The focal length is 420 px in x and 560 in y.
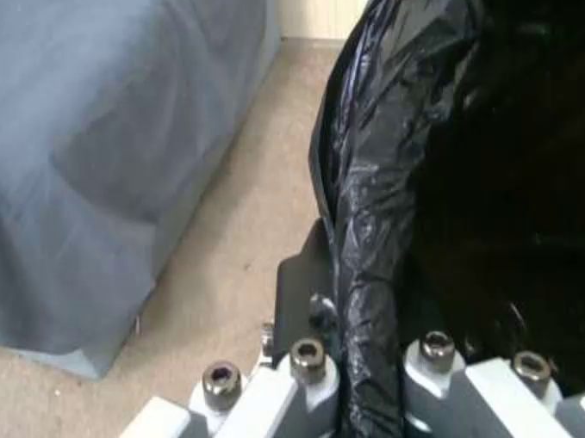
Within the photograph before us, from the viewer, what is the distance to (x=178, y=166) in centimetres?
58.5

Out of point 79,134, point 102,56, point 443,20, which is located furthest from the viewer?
point 102,56

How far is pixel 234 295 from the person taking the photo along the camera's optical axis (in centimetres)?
63.7

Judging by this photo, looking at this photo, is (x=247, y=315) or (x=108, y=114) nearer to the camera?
(x=108, y=114)

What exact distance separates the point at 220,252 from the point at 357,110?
0.59 metres

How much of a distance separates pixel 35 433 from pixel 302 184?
1.644ft

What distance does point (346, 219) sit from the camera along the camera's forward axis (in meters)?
0.11

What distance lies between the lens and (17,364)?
61.5 cm

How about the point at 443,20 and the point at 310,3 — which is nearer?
the point at 443,20

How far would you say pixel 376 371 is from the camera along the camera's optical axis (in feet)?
0.32

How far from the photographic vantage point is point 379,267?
108 millimetres

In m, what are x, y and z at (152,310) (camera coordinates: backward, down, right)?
(-0.644, 0.106, -0.215)

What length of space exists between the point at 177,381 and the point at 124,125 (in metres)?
0.26

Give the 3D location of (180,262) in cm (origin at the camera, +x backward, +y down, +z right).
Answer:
(-69.5, 5.5, -18.4)

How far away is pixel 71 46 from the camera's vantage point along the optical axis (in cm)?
50.1

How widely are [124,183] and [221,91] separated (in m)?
0.24

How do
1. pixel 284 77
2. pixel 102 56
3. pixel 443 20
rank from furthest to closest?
pixel 284 77 > pixel 102 56 > pixel 443 20

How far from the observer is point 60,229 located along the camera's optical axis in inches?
16.22

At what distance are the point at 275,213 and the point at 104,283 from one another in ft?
1.10

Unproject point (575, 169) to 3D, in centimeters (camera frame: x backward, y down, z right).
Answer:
(-18.8, -1.6, 12.5)

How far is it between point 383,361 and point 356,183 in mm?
36

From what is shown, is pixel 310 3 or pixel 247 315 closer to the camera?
pixel 247 315

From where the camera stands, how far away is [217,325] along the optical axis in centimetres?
60.9
